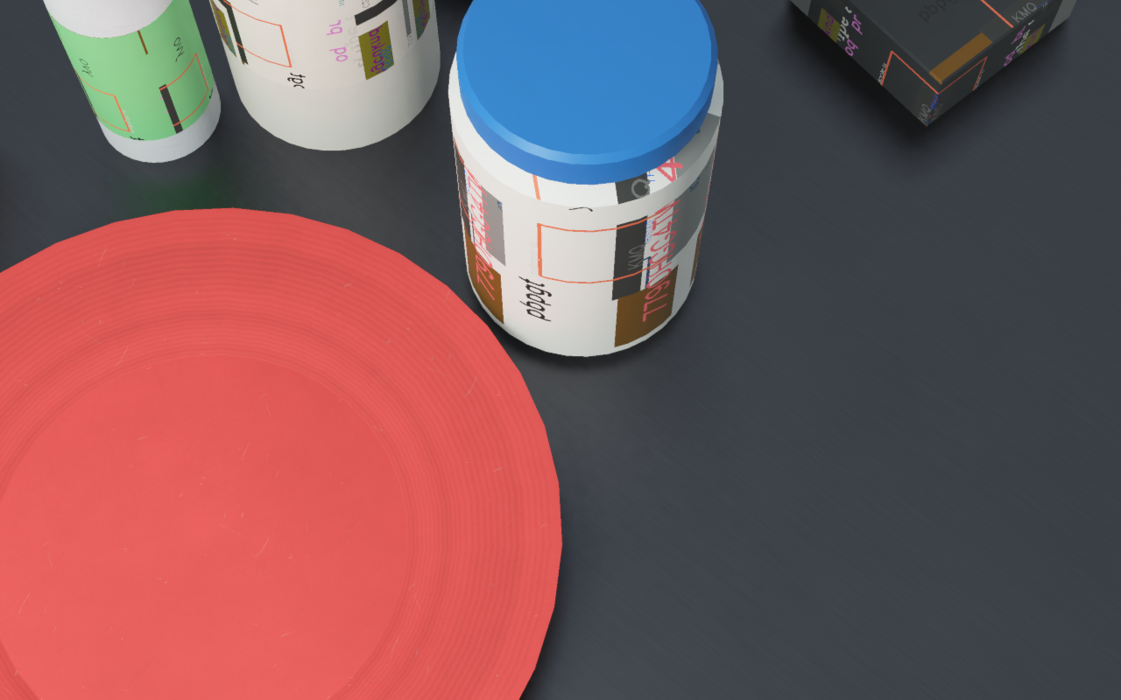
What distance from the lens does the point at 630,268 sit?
0.52m

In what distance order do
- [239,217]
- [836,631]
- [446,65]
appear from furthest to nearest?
1. [446,65]
2. [239,217]
3. [836,631]

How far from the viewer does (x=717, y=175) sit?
610 mm

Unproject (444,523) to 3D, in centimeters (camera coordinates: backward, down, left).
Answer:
(-54.7, 5.6, 3.7)

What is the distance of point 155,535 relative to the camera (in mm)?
550

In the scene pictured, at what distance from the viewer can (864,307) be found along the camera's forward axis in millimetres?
589

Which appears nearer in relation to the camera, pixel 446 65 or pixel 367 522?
pixel 367 522

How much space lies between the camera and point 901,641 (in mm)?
540

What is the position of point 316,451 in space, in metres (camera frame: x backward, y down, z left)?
(-0.562, 0.033, 0.080)

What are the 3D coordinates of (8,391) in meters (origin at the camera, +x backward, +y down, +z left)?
(-0.564, 0.014, 0.182)

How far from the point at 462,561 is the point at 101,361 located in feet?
0.47

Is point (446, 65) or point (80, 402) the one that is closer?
point (80, 402)

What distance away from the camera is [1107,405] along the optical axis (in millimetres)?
573

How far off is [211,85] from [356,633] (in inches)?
8.02

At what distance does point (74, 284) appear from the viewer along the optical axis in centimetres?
57.6

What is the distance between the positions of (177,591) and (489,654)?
0.10 metres

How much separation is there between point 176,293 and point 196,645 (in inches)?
4.76

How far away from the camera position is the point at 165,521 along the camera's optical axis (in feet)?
1.81

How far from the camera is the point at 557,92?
474 mm

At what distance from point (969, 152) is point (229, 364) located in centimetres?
27.2

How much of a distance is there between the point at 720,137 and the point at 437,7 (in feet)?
0.39

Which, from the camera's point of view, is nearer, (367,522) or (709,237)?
(367,522)

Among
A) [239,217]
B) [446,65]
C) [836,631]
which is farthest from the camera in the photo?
[446,65]
